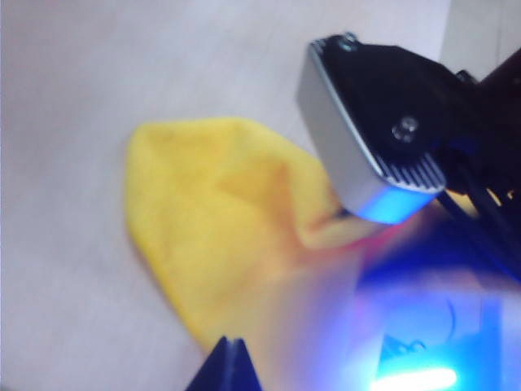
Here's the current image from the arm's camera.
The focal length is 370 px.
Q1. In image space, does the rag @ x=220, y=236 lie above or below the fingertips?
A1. above

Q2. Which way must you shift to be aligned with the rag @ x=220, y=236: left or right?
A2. left

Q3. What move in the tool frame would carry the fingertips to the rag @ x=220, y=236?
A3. left: 0.024 m, down: 0.066 m and forward: 0.141 m

